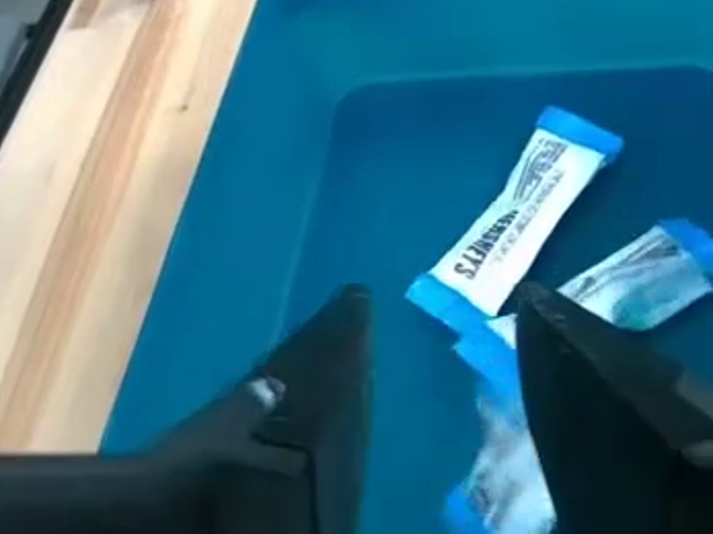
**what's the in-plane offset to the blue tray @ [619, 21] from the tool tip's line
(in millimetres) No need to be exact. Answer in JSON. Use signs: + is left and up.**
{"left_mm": -75, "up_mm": 32}

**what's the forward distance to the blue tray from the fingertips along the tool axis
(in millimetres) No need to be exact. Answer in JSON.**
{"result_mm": 167}

